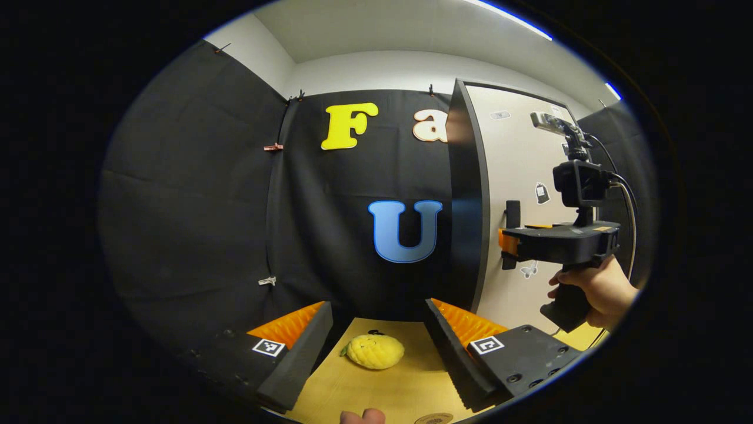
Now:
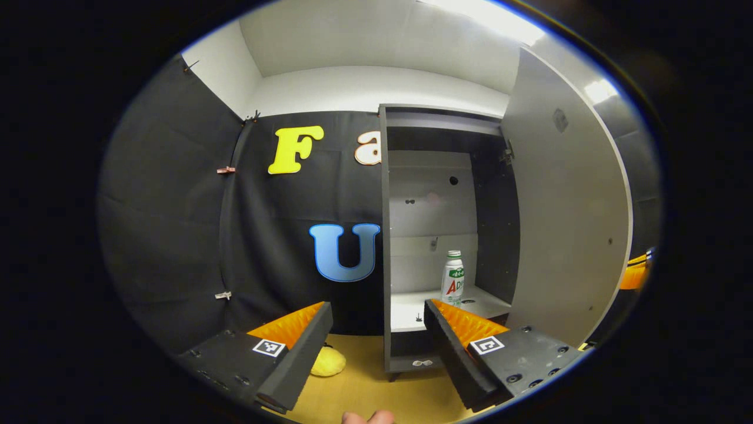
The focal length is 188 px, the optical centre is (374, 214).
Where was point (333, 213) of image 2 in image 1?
[394, 189]
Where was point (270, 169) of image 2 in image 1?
[324, 145]
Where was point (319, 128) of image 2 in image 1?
[372, 105]
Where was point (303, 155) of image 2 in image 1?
[359, 131]
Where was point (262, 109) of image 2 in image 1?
[306, 89]
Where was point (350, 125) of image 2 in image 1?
[404, 103]
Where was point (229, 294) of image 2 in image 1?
[274, 280]
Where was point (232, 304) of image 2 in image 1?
[275, 291]
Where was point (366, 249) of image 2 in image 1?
[428, 227]
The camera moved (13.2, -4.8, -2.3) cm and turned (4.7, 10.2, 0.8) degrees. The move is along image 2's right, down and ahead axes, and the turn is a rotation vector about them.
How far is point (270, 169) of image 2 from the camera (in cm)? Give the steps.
Same point in image 1: (324, 145)
Lens distortion: too large to triangulate
Depth ≈ 85.6 cm
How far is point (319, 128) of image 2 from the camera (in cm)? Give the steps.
Same point in image 1: (372, 105)
Lens distortion: too large to triangulate
Depth ≈ 92.1 cm
